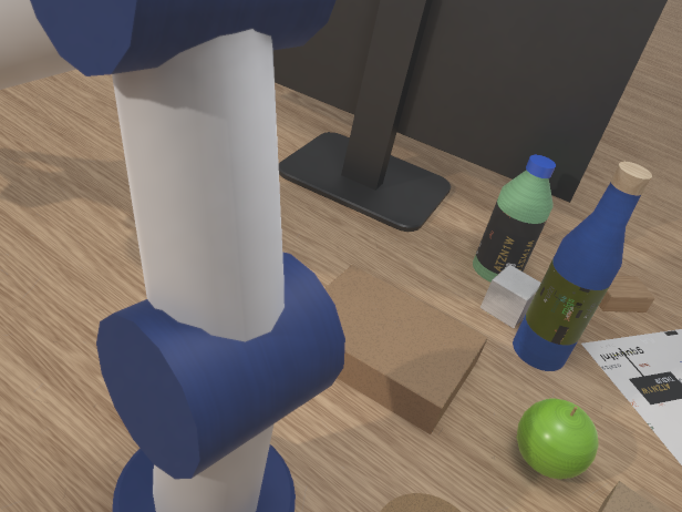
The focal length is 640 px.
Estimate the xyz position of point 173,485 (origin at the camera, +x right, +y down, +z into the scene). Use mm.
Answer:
(-104, 143, 401)

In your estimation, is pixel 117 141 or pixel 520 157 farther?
pixel 117 141

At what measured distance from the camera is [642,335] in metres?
0.762

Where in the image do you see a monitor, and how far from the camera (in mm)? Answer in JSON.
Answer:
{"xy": [462, 86], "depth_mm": 792}

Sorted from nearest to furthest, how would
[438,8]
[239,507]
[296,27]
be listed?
[296,27]
[239,507]
[438,8]

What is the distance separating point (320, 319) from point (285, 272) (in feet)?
0.114

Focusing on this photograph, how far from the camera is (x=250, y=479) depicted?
1.338ft

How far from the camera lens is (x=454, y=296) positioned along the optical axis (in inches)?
29.57

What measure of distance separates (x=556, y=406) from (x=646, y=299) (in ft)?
1.007

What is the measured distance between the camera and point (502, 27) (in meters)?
0.737

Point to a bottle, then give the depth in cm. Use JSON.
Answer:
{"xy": [516, 219], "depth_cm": 73.2}

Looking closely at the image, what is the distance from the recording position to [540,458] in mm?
541

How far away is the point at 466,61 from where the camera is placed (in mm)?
775

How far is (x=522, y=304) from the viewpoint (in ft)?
2.309

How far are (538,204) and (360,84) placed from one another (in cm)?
29.2

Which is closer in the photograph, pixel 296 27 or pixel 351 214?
pixel 296 27

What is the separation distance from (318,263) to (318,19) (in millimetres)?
466

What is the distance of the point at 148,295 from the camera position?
1.118 feet

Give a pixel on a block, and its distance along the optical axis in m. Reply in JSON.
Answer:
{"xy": [627, 296], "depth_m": 0.776}

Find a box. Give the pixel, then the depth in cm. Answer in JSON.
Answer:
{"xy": [401, 348], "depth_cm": 60.8}

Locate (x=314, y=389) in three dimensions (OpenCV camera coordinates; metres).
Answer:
(-0.015, 0.079, 0.379)
